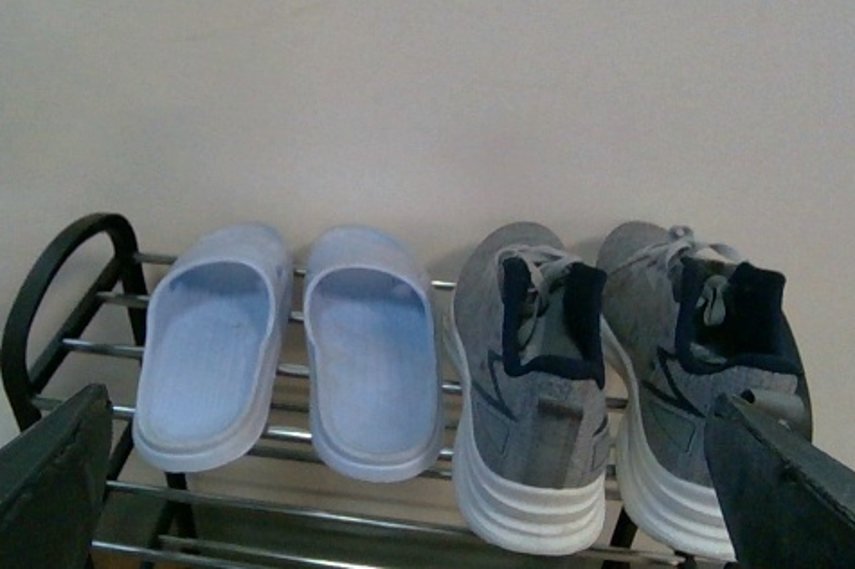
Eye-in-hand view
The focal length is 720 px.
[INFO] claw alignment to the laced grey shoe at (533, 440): 8 cm to the right, then 19 cm down
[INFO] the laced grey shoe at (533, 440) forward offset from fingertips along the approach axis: 19 cm
